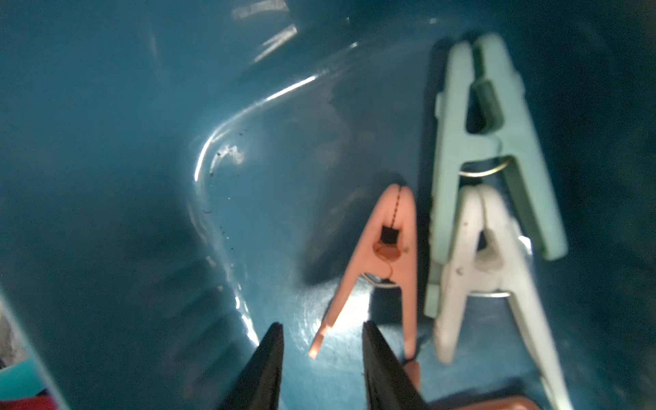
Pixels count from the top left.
gripper-frame offset to the pink clothespin @ (383, 257):
2.1 centimetres right, 3.5 centimetres up, 0.4 centimetres forward
the white clothespin @ (493, 269) lateral offset from jaws:
4.8 centimetres right
Cam-frame TCP up/down to face the white clothespin @ (493, 269):
up
the white clothespin @ (493, 269) range from camera:
6.6 centimetres
